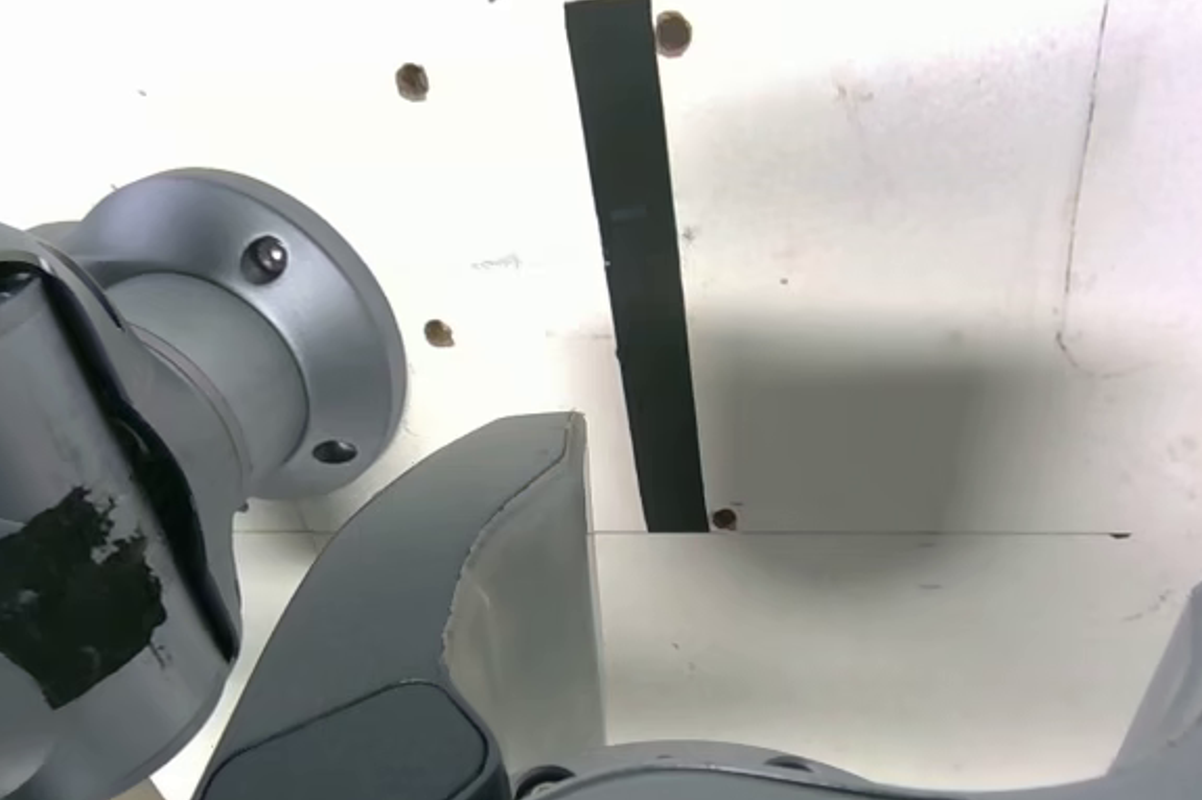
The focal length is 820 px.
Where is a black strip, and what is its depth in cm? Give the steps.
Location: (640, 266)
Edges: (605, 269), (680, 261)
Apparent size = sqrt((680 - 605)^2 + (269 - 261)^2) = 75 px
Actual size: about 2.0 cm
Depth = focal length * actual size / apparent size = 820 * 2.0 / 75 = 21.9 cm
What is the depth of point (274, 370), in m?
0.22
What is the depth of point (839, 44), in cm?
17.7
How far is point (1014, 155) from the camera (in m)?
0.18
